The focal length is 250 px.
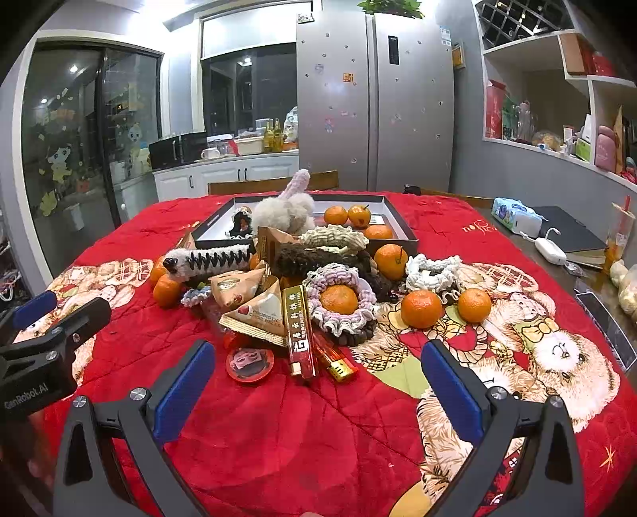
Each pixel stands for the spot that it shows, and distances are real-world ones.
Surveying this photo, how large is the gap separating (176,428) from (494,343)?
0.247m

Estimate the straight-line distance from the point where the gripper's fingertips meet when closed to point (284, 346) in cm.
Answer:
6.2

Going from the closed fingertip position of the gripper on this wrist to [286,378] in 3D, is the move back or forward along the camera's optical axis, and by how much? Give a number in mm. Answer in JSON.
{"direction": "forward", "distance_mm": 39}

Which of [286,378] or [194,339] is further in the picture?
[194,339]

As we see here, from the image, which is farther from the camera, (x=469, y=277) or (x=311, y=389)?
(x=469, y=277)

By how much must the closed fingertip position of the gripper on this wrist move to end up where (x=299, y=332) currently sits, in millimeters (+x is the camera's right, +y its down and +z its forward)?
(-15, 9, 47)

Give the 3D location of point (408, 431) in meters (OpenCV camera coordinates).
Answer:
(0.059, 0.106, 0.127)

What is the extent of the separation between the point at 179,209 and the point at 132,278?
13.50 inches

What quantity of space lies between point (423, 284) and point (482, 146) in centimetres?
119.1

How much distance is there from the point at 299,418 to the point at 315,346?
5.6cm

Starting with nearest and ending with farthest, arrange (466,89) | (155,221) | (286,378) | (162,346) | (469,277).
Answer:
1. (286,378)
2. (162,346)
3. (469,277)
4. (155,221)
5. (466,89)

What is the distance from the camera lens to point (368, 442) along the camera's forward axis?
124mm

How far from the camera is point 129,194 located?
156.1cm

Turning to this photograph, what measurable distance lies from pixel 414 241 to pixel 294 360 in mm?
204

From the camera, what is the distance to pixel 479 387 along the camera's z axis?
0.067 meters

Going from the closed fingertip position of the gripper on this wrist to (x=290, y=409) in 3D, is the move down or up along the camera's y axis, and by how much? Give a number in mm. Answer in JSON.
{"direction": "down", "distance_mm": 58}

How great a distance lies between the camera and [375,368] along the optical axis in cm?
17.5

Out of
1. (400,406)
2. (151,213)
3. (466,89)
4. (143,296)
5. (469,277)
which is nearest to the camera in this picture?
(400,406)

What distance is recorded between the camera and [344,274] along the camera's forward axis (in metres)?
0.219

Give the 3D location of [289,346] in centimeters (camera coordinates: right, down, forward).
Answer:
(-2.1, 5.6, 17.2)

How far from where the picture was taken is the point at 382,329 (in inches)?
8.35

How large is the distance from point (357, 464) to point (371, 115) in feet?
4.570

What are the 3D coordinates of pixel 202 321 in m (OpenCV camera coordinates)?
(-0.114, 0.051, 0.221)

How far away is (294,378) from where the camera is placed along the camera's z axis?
169 millimetres

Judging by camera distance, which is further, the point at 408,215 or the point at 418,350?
the point at 408,215

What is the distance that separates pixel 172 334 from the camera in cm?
20.3

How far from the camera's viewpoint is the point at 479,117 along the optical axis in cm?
87.4
